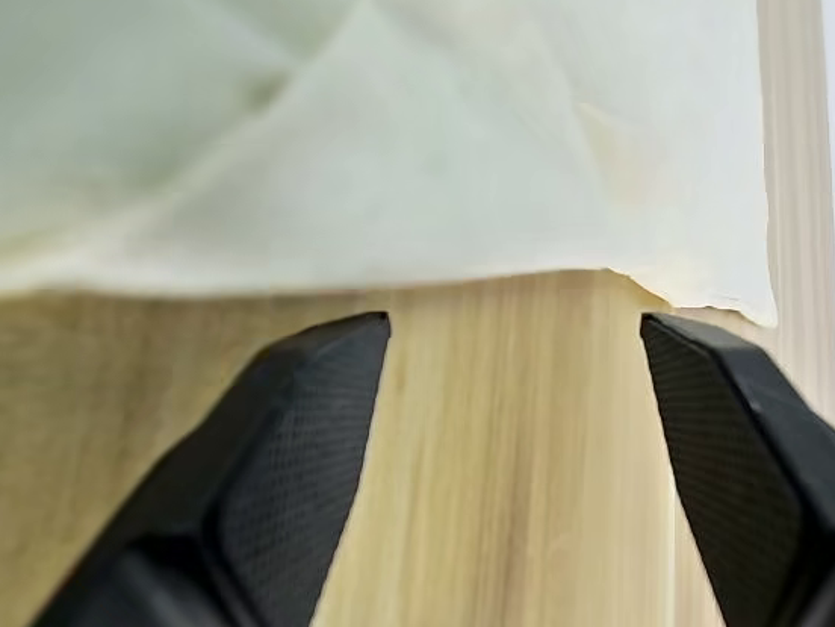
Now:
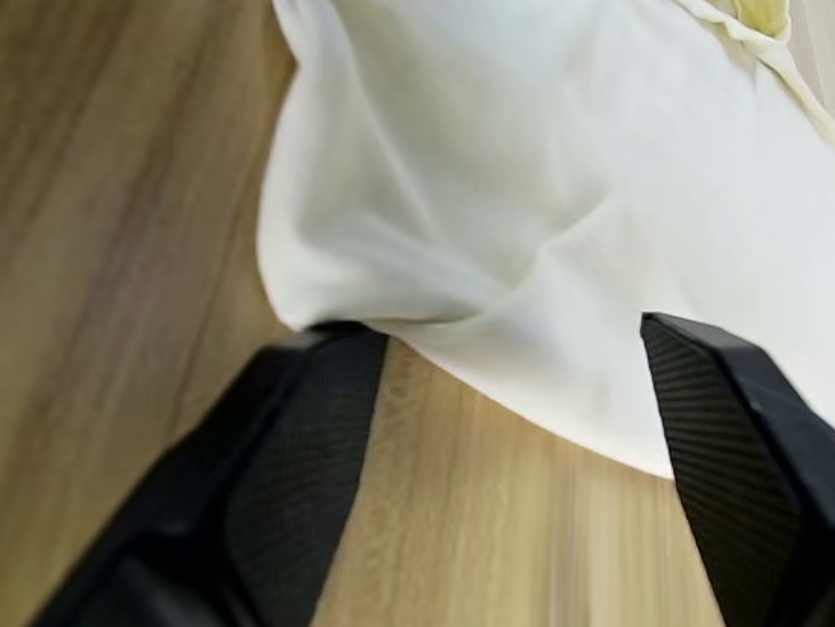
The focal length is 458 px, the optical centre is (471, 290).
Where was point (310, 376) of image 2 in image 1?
on the gripper
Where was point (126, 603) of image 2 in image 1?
on the gripper
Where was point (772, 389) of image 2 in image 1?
on the gripper
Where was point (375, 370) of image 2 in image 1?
on the gripper
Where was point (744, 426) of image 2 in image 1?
on the gripper
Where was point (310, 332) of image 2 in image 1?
on the gripper
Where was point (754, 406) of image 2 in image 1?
on the gripper
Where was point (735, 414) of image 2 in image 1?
on the gripper
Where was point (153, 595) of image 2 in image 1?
on the gripper
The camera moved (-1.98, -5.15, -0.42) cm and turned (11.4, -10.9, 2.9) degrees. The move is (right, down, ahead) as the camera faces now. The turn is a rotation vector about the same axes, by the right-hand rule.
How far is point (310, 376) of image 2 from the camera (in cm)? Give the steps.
Same point in image 1: it moves with the camera, so can't triangulate
Depth ~ 6.7 cm
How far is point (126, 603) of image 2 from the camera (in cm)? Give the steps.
Same point in image 1: it moves with the camera, so can't triangulate
Depth ~ 4.8 cm
